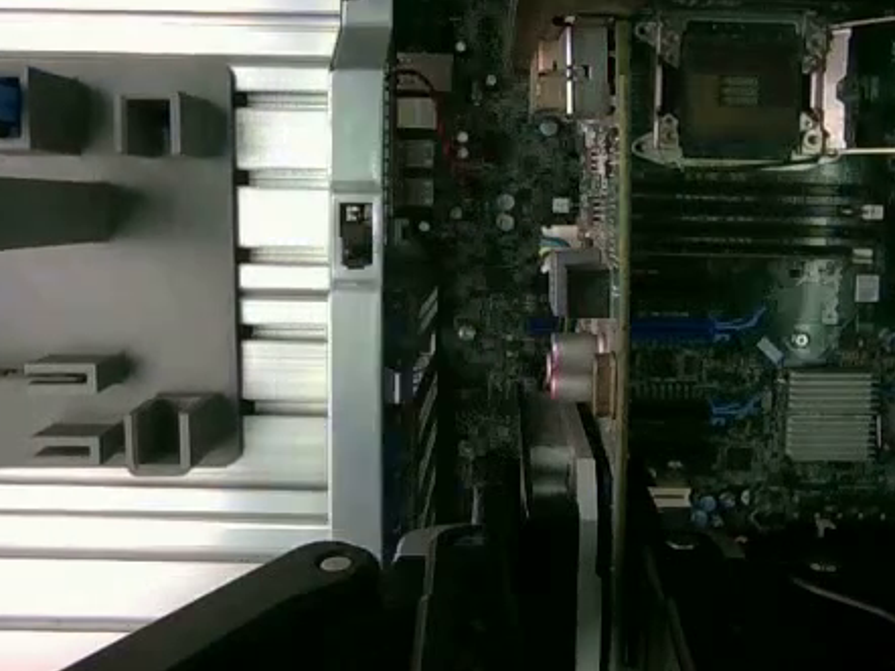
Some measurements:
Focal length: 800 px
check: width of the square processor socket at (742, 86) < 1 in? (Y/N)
N

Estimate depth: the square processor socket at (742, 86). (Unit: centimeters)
38.4 cm

